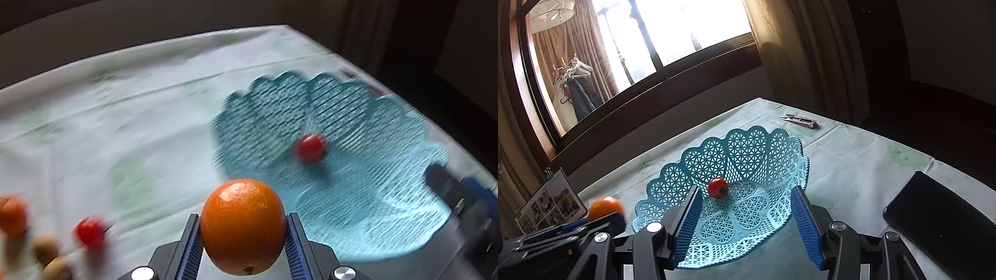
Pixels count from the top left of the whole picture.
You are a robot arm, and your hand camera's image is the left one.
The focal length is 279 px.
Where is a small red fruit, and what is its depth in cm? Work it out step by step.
Location: (311, 148)
Endpoints: (310, 133), (310, 164)
Size in the image = 164 − 133 = 31 px
Real size ≈ 2.9 cm
Depth = focal length × real size / size in the image = 279 × 2.9 / 31 = 26.1 cm
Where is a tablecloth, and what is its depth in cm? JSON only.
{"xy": [138, 141], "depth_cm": 27.8}
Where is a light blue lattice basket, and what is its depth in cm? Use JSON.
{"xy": [373, 213], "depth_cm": 22.7}
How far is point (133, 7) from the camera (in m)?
0.58
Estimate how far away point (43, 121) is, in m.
0.29
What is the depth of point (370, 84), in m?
0.41
